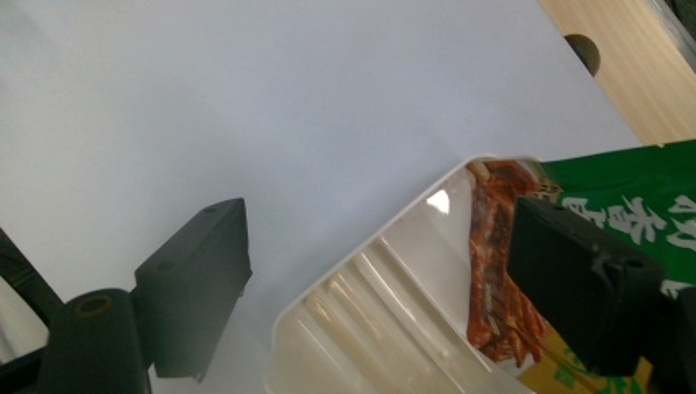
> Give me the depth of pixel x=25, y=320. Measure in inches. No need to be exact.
about 16 inches
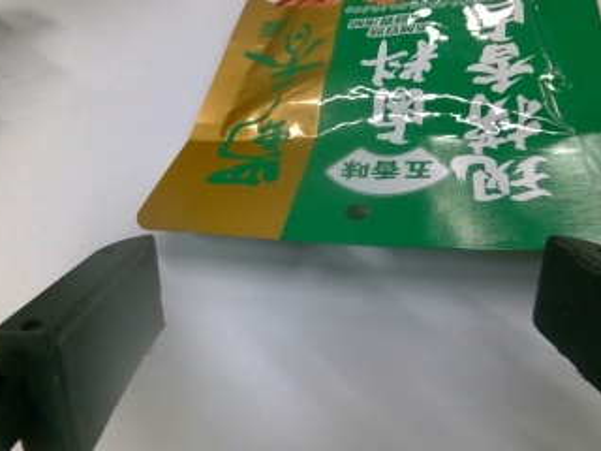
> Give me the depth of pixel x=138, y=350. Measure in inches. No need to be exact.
about 3 inches
